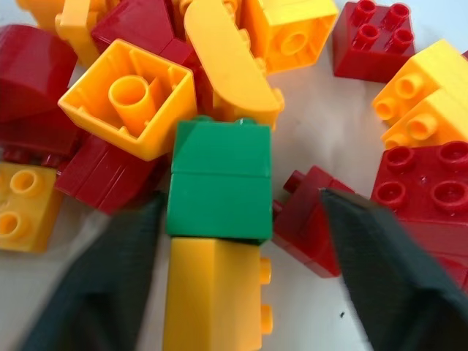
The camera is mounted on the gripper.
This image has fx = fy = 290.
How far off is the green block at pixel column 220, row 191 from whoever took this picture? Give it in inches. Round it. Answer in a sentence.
The green block at pixel column 220, row 191 lies at roughly 3 in from the camera.

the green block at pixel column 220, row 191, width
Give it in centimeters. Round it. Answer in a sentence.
A gripper closing on the green block at pixel column 220, row 191 needs an opening of about 3 cm.

